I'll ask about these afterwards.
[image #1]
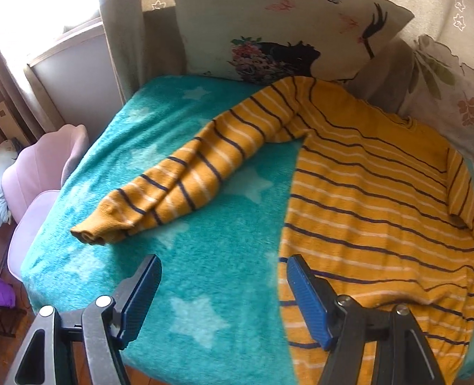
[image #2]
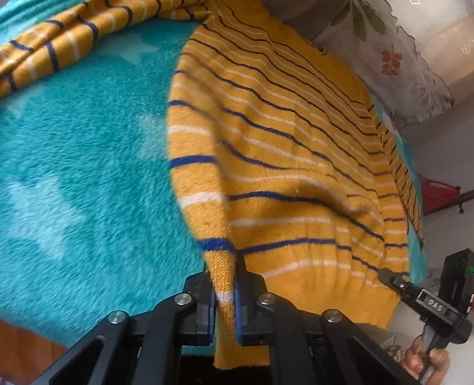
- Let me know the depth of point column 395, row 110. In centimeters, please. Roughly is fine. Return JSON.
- {"estimate_cm": 48}
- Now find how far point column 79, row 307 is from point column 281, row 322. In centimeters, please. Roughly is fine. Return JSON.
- {"estimate_cm": 11}
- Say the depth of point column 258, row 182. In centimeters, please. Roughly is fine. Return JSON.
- {"estimate_cm": 16}
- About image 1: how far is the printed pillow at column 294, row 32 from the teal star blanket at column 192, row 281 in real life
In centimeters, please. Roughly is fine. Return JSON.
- {"estimate_cm": 36}
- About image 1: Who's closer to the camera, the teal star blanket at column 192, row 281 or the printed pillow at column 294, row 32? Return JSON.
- {"estimate": "teal star blanket"}
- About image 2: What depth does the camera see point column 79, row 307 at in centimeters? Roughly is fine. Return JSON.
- {"estimate_cm": 9}
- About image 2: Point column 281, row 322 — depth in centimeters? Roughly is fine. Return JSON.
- {"estimate_cm": 6}
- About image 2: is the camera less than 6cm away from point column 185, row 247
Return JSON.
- {"estimate": false}
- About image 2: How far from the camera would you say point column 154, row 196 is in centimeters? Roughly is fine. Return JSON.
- {"estimate_cm": 13}
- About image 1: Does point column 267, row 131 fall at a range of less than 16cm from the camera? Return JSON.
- {"estimate": false}
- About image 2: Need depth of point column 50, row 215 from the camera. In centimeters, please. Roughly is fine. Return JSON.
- {"estimate_cm": 9}
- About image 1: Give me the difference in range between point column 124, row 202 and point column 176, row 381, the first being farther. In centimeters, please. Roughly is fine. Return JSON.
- {"estimate_cm": 8}
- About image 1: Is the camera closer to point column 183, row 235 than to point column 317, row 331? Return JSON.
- {"estimate": false}
